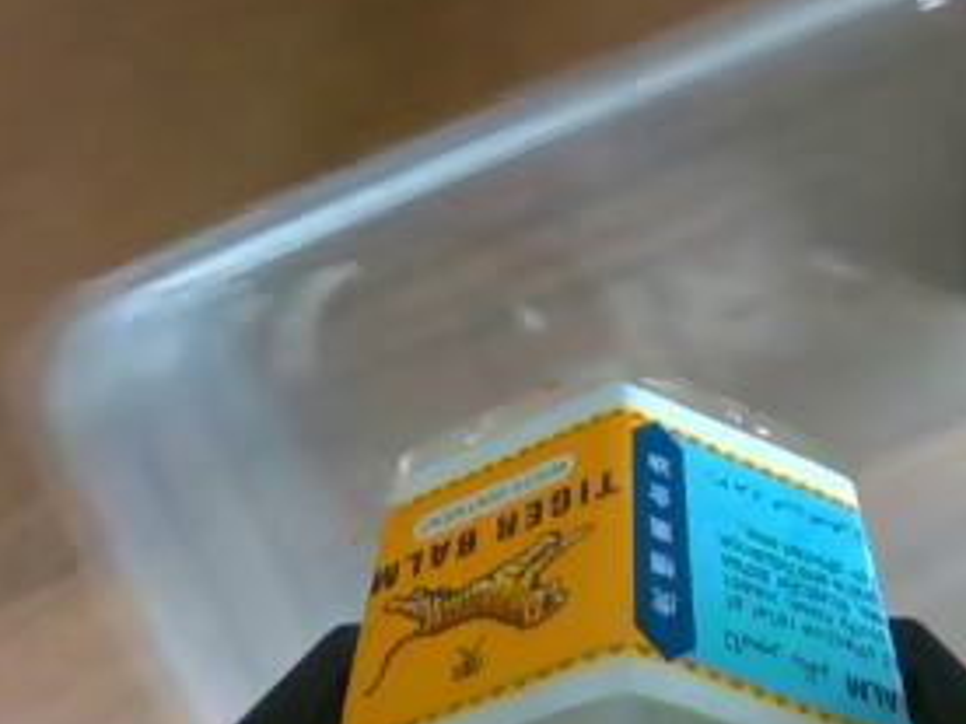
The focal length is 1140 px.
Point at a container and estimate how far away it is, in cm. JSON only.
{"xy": [624, 676], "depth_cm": 6.8}
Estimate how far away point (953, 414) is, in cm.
31.8
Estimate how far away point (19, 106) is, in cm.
28.6
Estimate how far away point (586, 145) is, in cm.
30.1
